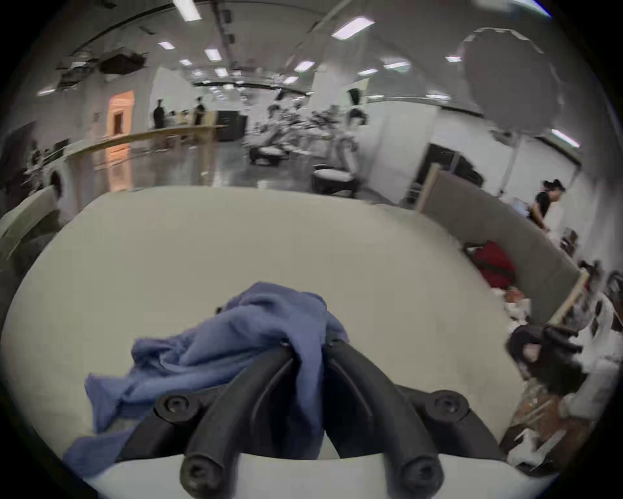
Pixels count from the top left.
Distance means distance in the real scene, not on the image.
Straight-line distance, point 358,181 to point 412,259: 204.7 cm.
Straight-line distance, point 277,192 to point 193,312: 66.7 cm.
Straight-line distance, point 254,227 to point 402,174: 276.6 cm.
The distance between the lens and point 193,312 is 25.7 cm.
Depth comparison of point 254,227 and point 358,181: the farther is point 358,181.
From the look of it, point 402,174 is 249.8 cm from the camera.
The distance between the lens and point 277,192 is 81.1 cm.
